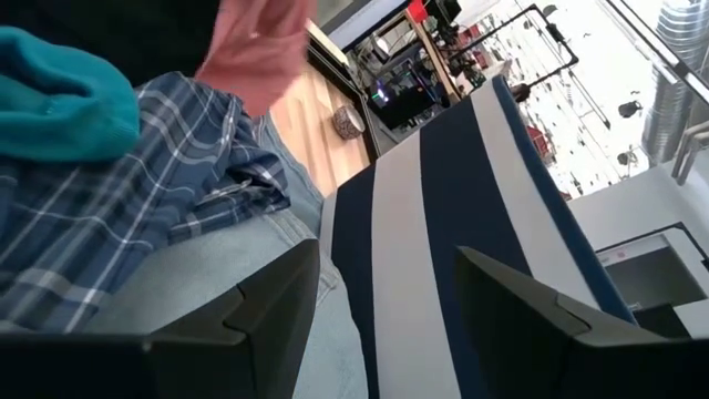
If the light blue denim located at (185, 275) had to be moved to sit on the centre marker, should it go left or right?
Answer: right
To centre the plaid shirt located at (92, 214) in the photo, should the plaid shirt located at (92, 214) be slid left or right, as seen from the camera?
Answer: right
